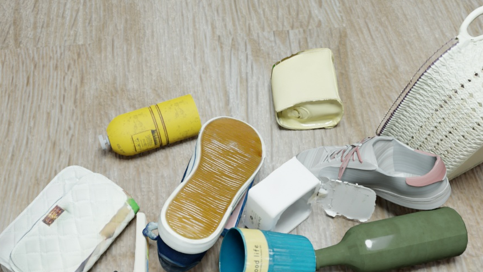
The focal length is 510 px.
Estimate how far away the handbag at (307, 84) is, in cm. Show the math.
Edges: (307, 50), (307, 129)
Physical span across the view: about 13.4 cm
Apparent span = 129 - 50 = 79 px
Depth = focal length * physical span / apparent span = 510 * 13.4 / 79 = 86.5 cm
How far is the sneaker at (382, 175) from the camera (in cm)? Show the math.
Edges: (302, 152), (446, 201)
Physical span across the view: about 22.2 cm
Apparent span = sqrt((446 - 302)^2 + (201 - 152)^2) = 152 px
Depth = focal length * physical span / apparent span = 510 * 22.2 / 152 = 74.5 cm
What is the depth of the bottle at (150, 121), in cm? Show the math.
Edges: (99, 143), (199, 113)
Physical span across the view: about 17.1 cm
Apparent span = sqrt((199 - 99)^2 + (143 - 113)^2) = 104 px
Depth = focal length * physical span / apparent span = 510 * 17.1 / 104 = 83.9 cm
